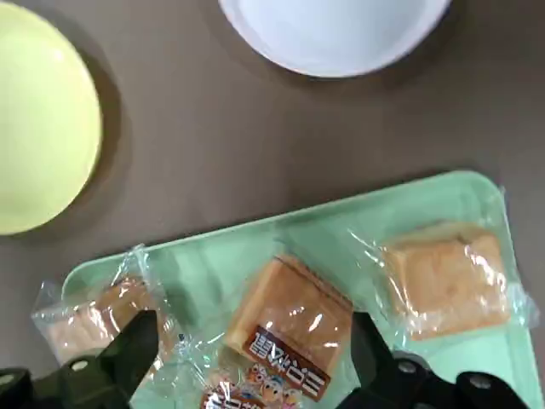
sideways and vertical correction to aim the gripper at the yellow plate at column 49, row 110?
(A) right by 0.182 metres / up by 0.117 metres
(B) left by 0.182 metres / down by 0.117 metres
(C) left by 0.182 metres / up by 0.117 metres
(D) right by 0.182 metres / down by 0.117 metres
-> C
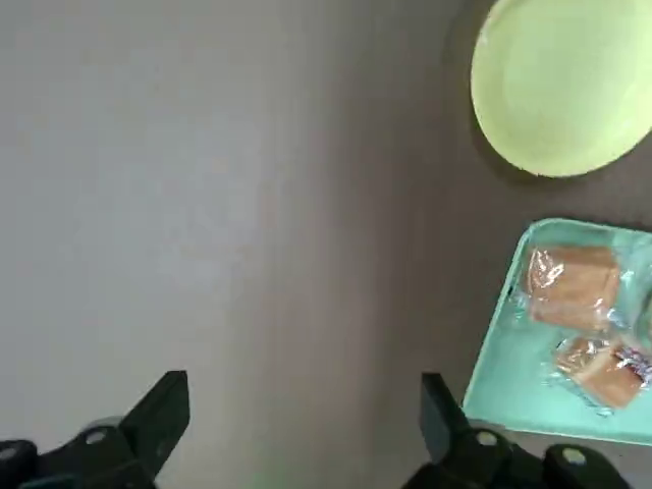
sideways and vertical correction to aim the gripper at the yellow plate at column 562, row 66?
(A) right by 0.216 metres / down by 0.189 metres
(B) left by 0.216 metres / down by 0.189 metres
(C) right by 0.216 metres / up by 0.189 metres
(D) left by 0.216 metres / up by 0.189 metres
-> C
